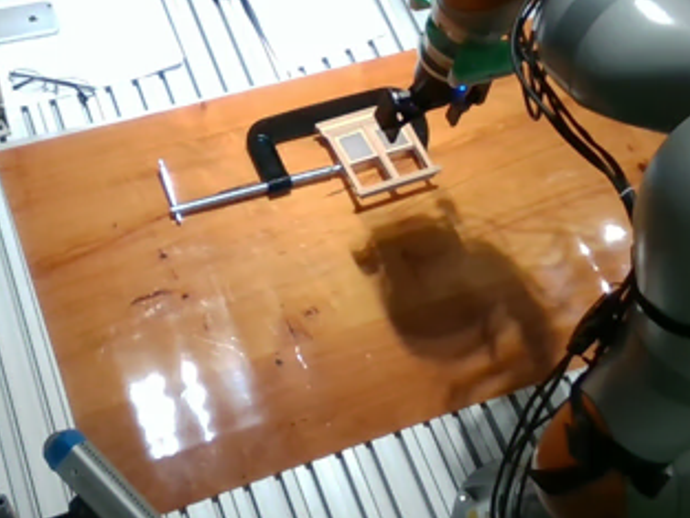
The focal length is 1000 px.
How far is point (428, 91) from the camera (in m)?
1.22
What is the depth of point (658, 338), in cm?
85.0
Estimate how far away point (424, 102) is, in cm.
125.5
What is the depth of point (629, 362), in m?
0.90
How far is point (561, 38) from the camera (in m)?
0.88
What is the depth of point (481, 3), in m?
1.04
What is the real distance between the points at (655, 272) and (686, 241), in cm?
5.8
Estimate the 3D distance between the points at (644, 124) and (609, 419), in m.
0.27
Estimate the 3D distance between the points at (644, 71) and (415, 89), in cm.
43.4
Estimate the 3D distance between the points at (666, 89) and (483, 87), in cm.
45.0
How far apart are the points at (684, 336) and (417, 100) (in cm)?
52.2
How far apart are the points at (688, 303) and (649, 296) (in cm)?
5.3
